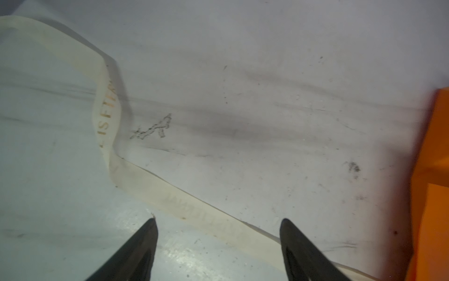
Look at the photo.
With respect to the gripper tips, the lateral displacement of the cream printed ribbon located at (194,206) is 2.7 cm left.
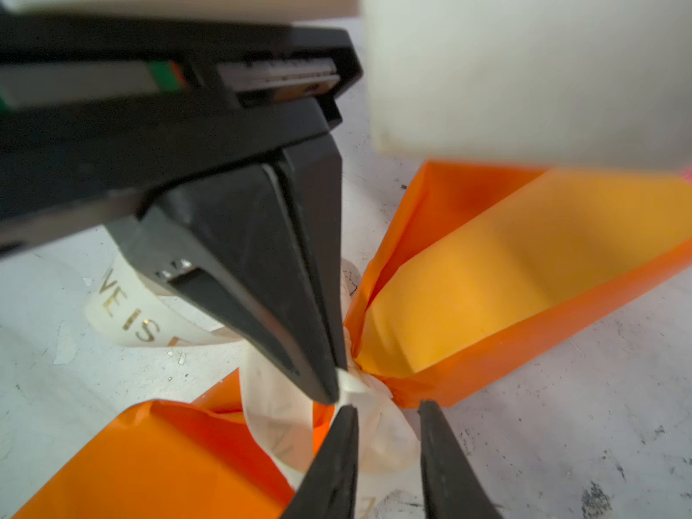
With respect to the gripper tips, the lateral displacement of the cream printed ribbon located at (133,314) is 9.3 cm left.
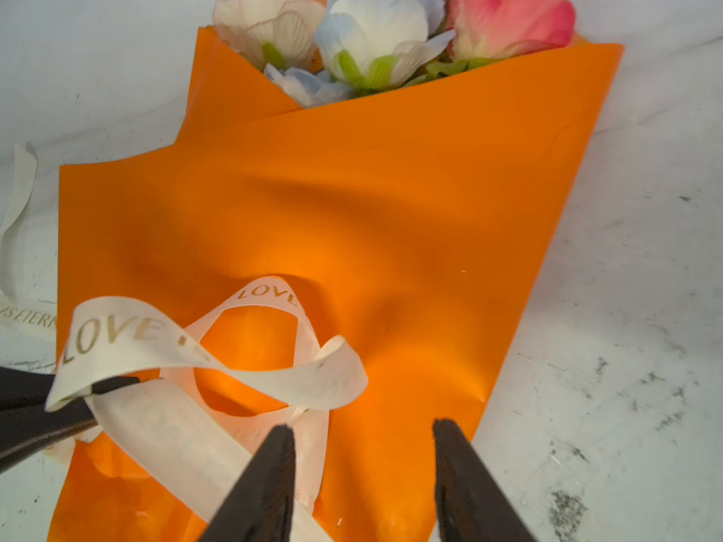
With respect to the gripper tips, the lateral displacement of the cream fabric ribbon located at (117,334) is 7.0 cm left.
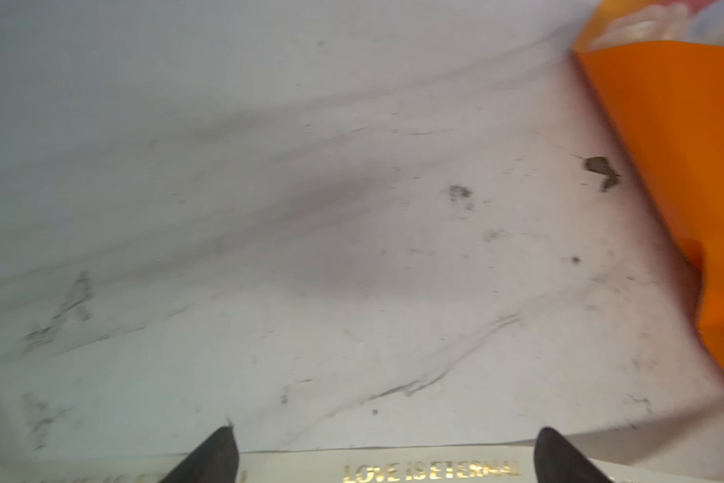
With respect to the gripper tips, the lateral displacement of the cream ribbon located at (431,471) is 2.8 cm right.
